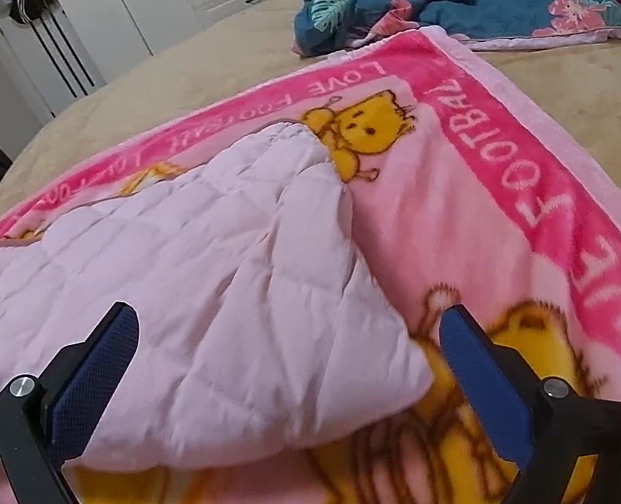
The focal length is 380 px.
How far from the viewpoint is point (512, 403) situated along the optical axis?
0.071 meters

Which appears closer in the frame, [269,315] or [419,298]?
[269,315]

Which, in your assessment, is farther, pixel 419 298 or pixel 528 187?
pixel 528 187

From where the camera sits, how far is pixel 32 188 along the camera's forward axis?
2.602 ft

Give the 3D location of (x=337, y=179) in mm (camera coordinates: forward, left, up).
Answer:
(245, -18, 48)

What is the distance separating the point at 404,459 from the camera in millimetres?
206

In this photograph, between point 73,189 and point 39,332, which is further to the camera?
point 73,189

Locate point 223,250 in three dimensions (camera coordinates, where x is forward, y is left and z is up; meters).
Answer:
(0.232, 0.055, 0.001)

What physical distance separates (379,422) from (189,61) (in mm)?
1185

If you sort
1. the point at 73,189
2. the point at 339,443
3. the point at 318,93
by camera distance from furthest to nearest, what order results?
the point at 73,189, the point at 318,93, the point at 339,443

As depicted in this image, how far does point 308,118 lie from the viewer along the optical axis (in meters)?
0.498

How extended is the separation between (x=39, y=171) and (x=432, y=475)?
1162 mm

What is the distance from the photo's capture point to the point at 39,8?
192.1 centimetres

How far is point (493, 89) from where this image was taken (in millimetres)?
409

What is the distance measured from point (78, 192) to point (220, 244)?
543mm

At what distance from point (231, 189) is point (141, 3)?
2426 mm

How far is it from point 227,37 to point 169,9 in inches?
52.47

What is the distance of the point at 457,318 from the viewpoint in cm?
10.5

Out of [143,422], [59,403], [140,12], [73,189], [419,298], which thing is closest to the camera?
[59,403]

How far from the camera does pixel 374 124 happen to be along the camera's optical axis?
0.434 m

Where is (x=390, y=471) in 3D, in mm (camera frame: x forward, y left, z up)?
(203, -51, -140)

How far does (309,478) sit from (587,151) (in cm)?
39.6

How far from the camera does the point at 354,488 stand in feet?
0.664
